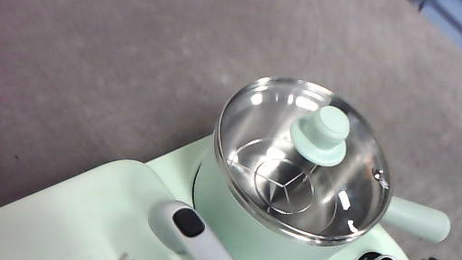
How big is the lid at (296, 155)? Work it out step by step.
Real size ≈ 15.1 cm
Opposite edges: (235, 94), (368, 228)
Size in pixels = √((368 − 235)² + (228 − 94)²) = 189 px
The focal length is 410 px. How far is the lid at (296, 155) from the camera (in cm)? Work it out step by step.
Depth = focal length × real size ÷ size in pixels = 410 × 15.1 ÷ 189 = 32.8 cm
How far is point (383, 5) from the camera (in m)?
0.834
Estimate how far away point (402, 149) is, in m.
0.614
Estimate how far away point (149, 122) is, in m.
0.465
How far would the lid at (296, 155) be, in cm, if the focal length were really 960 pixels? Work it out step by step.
Depth = focal length × real size ÷ size in pixels = 960 × 15.1 ÷ 189 = 76.7 cm
